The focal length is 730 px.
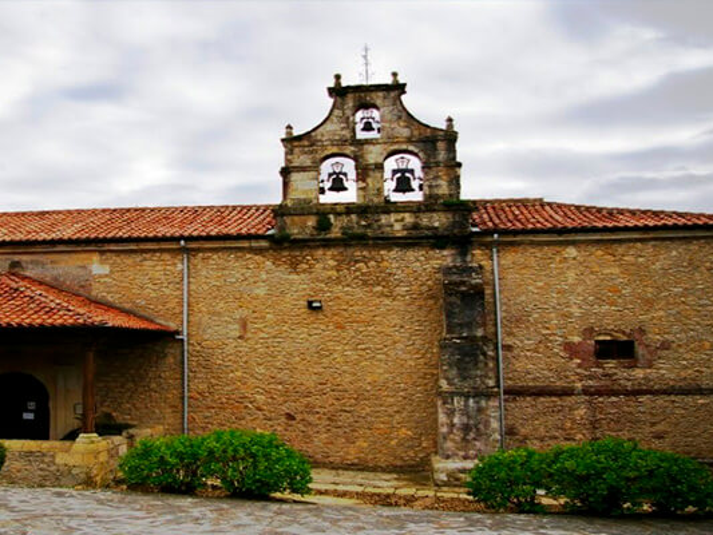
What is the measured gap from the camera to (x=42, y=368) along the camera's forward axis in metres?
15.5

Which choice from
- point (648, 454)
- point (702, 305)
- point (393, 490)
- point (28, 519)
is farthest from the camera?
point (702, 305)

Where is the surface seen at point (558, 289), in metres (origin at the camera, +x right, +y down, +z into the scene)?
(4.20, 0.46, 15.66)

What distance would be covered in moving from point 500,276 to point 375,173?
3488 millimetres

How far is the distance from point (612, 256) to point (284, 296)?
22.9 feet

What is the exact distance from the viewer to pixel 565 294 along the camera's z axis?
1565 centimetres

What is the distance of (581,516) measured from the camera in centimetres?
1083

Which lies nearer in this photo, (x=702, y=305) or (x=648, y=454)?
(x=648, y=454)

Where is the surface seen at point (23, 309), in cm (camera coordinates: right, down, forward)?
(-627, 79, 1317)

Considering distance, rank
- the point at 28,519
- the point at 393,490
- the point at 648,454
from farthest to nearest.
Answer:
1. the point at 393,490
2. the point at 648,454
3. the point at 28,519

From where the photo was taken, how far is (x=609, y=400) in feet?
49.9

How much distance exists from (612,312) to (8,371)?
13.1 metres

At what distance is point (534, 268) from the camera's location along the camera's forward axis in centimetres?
1577

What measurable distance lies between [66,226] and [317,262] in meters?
6.50

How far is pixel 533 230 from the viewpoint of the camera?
15.6m

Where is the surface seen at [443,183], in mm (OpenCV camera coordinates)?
(1853, -1801, 15868)

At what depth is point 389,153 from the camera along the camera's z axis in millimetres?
15996

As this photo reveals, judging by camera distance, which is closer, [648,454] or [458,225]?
[648,454]

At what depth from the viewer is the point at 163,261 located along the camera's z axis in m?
16.2

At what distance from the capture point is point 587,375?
50.3ft

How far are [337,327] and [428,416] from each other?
2672 mm

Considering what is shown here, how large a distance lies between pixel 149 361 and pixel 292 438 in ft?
11.8

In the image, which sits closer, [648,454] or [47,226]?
[648,454]
